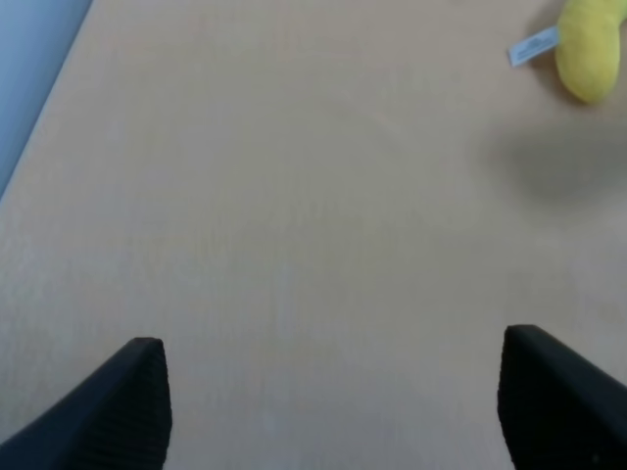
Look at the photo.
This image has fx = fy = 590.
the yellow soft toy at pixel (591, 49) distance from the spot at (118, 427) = 31.3 centimetres
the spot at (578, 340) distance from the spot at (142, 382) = 23.0 centimetres
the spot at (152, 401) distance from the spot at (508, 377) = 6.4 centimetres
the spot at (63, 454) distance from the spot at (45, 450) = 0.3 centimetres
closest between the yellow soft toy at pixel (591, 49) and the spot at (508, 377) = the spot at (508, 377)
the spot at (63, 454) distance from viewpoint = 7.4 centimetres
